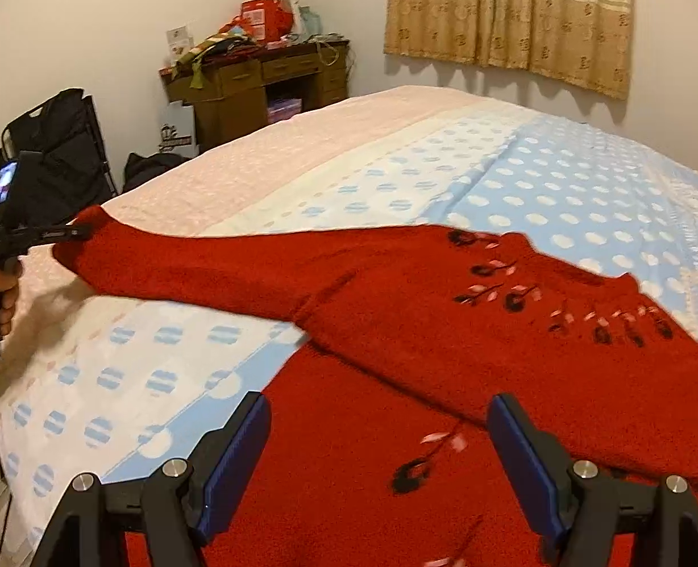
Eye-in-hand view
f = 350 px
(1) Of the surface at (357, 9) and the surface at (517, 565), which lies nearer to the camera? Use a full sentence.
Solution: From the camera's viewpoint, the closer of the surface at (357, 9) and the surface at (517, 565) is the surface at (517, 565).
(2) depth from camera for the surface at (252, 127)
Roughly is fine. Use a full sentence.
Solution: From the viewpoint of this photo, the surface at (252, 127) is 1.7 meters away.
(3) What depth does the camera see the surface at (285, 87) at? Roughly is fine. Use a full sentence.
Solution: The distance between the lens and the surface at (285, 87) is 2.0 meters.
